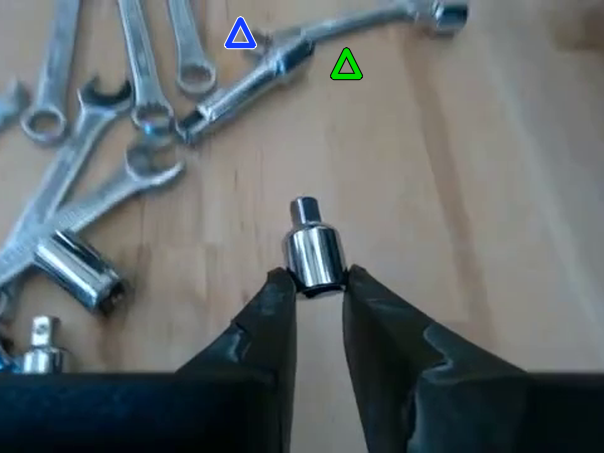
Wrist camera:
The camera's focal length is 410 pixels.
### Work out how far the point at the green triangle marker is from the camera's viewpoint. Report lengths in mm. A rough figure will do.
~193 mm

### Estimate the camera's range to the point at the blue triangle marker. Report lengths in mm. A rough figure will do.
~192 mm

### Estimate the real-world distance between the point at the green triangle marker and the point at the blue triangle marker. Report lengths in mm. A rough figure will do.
~53 mm

